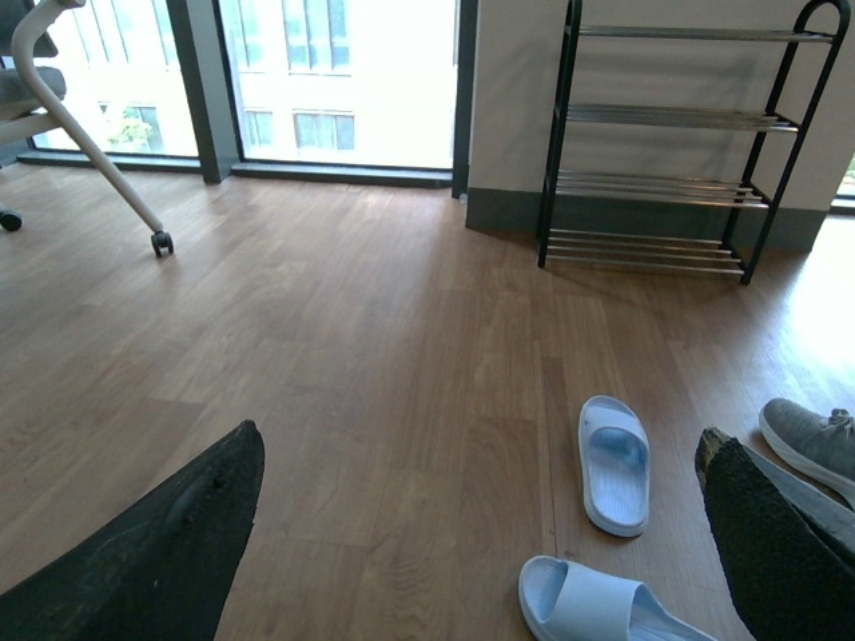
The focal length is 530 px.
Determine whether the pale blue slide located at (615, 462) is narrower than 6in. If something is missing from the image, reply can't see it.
Yes
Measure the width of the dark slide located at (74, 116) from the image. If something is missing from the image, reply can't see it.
can't see it
